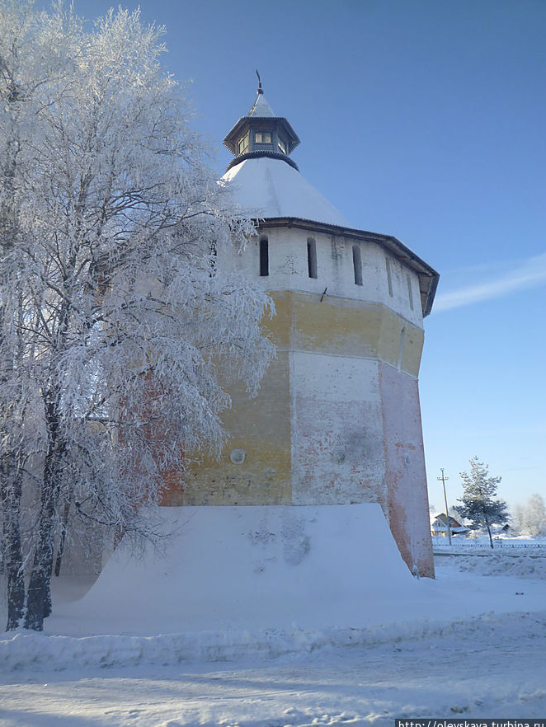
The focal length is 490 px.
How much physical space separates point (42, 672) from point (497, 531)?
70995 millimetres

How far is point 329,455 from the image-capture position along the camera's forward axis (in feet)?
39.8

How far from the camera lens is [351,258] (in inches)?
538

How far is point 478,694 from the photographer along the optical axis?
17.0 feet

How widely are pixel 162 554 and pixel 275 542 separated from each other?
2.44m

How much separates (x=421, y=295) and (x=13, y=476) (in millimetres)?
13936

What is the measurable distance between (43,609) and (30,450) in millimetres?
2542

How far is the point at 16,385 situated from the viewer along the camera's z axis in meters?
7.01

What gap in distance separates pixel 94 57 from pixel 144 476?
7.84 meters

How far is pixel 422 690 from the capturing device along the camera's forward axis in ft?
17.5

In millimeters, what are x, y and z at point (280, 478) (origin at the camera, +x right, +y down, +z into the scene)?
(165, 2708, 11630)

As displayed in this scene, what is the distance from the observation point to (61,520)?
784 centimetres

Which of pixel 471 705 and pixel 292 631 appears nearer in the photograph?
pixel 471 705

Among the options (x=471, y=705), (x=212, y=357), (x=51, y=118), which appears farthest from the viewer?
(x=212, y=357)

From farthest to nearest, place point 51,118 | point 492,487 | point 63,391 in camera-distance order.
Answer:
point 492,487, point 51,118, point 63,391

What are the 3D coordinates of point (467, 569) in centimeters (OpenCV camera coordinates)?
(721, 764, 1836)

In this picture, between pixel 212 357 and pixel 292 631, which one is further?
pixel 212 357

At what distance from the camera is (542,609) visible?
9473 millimetres

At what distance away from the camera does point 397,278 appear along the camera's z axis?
15.0 meters

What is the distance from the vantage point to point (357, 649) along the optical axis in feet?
24.4

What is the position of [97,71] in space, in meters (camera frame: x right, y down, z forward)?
(-3.27, -5.46, 9.21)

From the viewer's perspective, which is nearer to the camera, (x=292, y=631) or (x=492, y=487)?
(x=292, y=631)

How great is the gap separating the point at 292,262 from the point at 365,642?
8.79 m
